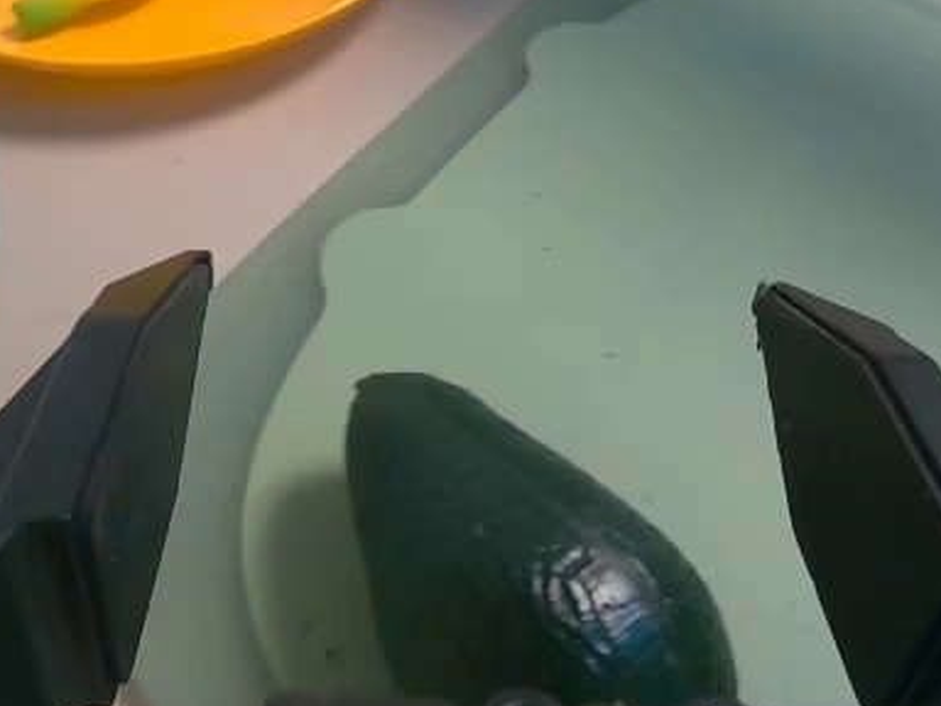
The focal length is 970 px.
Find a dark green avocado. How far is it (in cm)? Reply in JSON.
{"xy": [515, 577], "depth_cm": 15.1}
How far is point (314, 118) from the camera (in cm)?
29.7
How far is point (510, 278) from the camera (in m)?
0.262
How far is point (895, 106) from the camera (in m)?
0.303
